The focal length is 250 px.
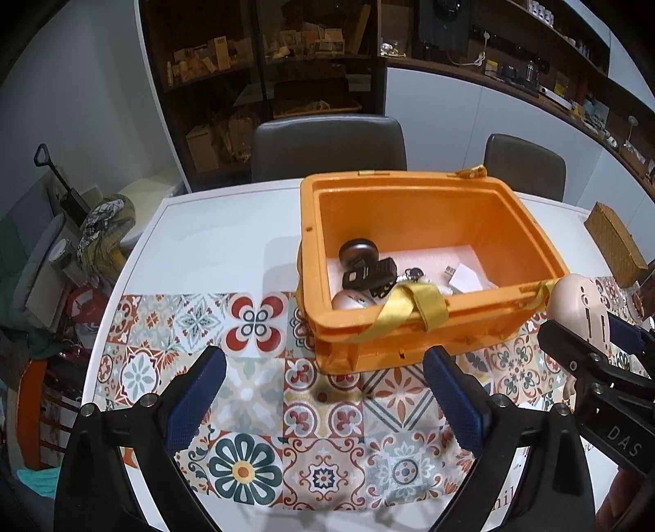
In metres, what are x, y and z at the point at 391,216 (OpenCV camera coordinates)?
(0.089, -0.083, 0.320)

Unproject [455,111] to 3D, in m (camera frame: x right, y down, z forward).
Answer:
(0.494, -0.631, 0.698)

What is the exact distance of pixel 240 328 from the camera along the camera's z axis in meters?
0.328

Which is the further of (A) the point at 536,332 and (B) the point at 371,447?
(A) the point at 536,332

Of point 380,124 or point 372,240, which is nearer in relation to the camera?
point 372,240

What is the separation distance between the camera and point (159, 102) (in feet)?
2.092

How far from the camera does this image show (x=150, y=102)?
2.777 ft

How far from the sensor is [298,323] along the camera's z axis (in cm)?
33.0

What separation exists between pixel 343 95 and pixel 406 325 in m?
1.164

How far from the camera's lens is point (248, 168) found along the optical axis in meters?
1.021

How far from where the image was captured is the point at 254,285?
37.1 cm

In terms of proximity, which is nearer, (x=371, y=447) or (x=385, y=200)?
(x=371, y=447)

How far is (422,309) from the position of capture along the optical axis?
168 millimetres

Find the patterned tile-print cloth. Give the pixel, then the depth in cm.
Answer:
(254, 409), 26.3 cm

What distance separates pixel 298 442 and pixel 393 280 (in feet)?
0.733

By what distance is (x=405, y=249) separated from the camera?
37.7cm

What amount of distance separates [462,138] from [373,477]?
1.103 m

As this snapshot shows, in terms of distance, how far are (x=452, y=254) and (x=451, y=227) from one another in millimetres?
50
